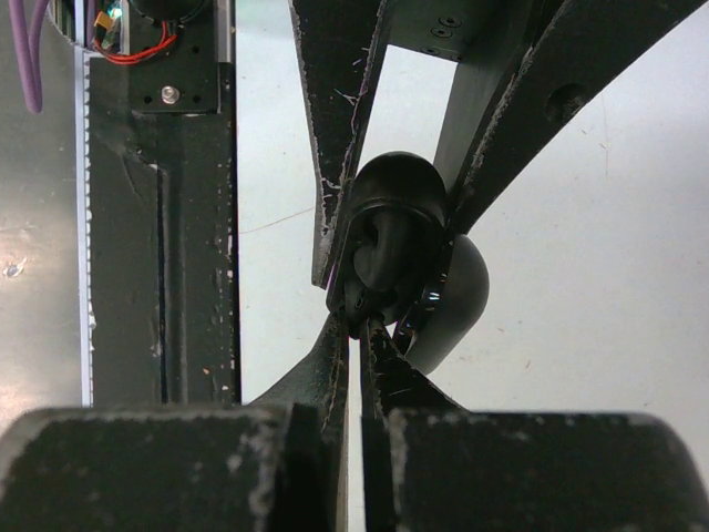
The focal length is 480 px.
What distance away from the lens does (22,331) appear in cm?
39.9

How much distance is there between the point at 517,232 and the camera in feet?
1.306

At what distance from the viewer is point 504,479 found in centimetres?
3.1

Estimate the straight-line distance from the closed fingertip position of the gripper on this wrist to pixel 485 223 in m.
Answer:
0.277

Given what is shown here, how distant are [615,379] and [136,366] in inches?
15.91

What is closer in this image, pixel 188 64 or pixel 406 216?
pixel 406 216

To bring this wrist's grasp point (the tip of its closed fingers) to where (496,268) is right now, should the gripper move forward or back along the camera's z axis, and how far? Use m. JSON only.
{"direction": "forward", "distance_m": 0.249}

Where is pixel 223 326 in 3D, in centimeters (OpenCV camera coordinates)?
(-11.0, 5.1, 39.9)

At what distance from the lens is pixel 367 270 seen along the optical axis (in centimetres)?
11.9

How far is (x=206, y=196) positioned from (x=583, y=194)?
31.5 centimetres

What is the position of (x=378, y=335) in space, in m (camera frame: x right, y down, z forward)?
(0.006, 0.017, 0.119)

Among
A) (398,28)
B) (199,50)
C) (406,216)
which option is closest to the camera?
(406,216)

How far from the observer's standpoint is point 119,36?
1.296ft

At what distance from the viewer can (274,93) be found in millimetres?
398

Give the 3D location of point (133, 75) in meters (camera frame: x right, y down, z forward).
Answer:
(-0.182, -0.156, 0.392)

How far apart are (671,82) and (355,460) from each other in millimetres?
468

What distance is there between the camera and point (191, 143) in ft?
1.298

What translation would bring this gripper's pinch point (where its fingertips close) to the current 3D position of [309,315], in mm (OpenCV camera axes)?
(-38, 24, 251)

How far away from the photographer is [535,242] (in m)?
0.398

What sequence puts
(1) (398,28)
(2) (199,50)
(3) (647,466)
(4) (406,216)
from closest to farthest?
(3) (647,466) → (4) (406,216) → (1) (398,28) → (2) (199,50)

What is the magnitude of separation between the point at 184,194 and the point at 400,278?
0.323 m

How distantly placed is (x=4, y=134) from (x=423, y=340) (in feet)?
1.425

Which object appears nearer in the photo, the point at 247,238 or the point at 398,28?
the point at 398,28

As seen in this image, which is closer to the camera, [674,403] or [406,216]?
[406,216]

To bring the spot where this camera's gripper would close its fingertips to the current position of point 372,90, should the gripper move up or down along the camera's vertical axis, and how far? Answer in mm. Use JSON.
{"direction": "up", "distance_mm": 56}

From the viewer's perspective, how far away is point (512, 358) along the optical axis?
40.0cm

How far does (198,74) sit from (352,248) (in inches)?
13.11
